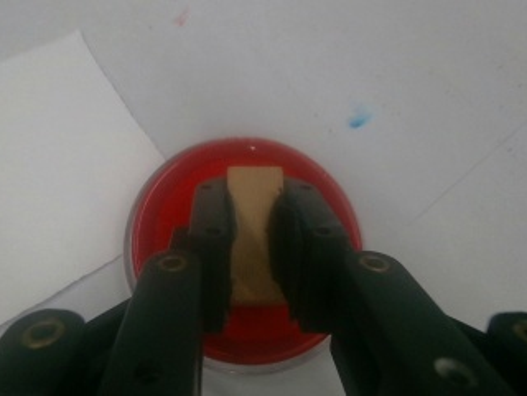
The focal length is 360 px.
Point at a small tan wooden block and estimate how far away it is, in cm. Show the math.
Location: (254, 182)
Opposite edges: (255, 167), (256, 304)
Size in the image = sqrt((256 - 255)^2 + (304 - 167)^2) = 137 px
Real size ≈ 3.8 cm
Depth = focal length * real size / size in the image = 360 * 3.8 / 137 = 10.0 cm
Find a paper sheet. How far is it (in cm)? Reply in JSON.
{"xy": [18, 159], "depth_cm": 13.7}
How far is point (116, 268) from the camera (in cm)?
12.4
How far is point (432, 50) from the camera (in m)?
0.174
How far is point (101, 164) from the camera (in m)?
0.138
